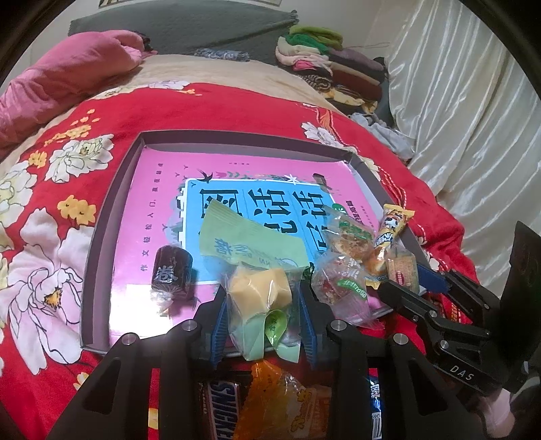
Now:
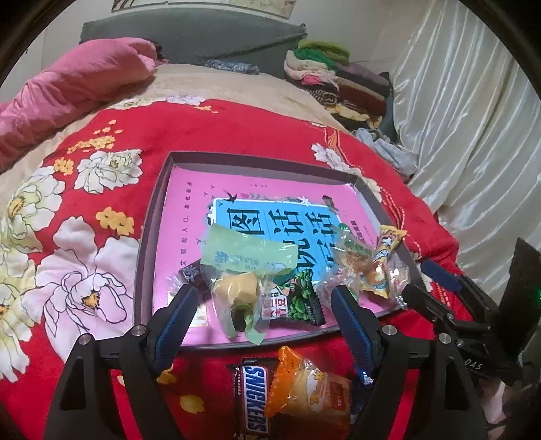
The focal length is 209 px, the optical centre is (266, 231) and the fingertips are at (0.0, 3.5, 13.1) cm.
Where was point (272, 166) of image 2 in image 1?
[255, 142]
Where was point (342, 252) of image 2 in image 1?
[336, 236]
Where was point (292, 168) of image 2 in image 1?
[278, 144]
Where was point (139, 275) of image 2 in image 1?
[90, 267]
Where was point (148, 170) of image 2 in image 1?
[118, 154]
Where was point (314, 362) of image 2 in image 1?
[298, 378]
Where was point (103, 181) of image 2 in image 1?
[70, 169]
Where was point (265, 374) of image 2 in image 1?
[235, 392]
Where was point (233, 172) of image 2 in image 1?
[210, 150]
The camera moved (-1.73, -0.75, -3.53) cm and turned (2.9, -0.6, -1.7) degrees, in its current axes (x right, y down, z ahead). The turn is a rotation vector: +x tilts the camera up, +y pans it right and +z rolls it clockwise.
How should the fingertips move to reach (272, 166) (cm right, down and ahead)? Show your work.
Match in image 1: (255, 142)
Lens distortion: too large to triangulate
Estimated depth ~ 28.9 cm
Right of the camera ~ 0.9 cm
Down from the camera ~ -9.3 cm
Offset = (right, down, depth) - fingertips = (0.9, -9.3, 28.9) - (0.0, 3.5, 13.1) = (0.9, -12.8, 15.8) cm
Would closing now pinch that exact spot? no
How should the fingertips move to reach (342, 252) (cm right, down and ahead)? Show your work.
Match in image 1: (336, 236)
Lens distortion: small
Corrected for the turn = (336, 236) rotated by (-2.9, 0.6, 1.7) degrees = (338, 249)
Parallax in x = 338 - 342 = -4 px, too small to triangulate
Estimated depth ~ 20.1 cm
Right of the camera ~ 7.7 cm
Down from the camera ~ 2.1 cm
Offset = (right, down, depth) - fingertips = (7.7, 2.1, 20.1) - (0.0, 3.5, 13.1) = (7.7, -1.4, 7.0) cm
Would closing now pinch that exact spot? no
